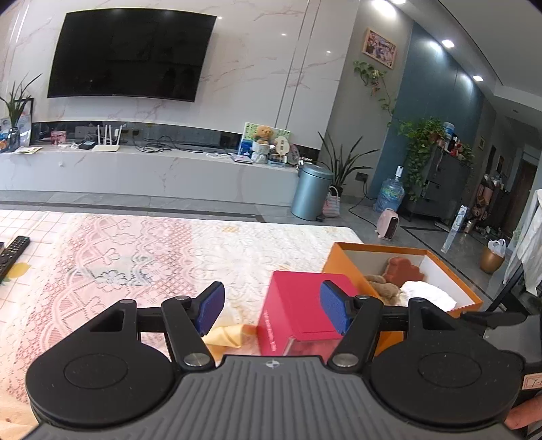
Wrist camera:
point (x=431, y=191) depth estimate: 2.5m
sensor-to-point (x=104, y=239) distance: 0.5m
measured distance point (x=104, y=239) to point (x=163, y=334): 0.3m
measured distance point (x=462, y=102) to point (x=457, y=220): 1.7m
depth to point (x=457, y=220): 2.8m
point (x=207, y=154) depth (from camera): 1.8m
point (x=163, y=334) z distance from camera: 0.3m
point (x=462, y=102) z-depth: 2.4m
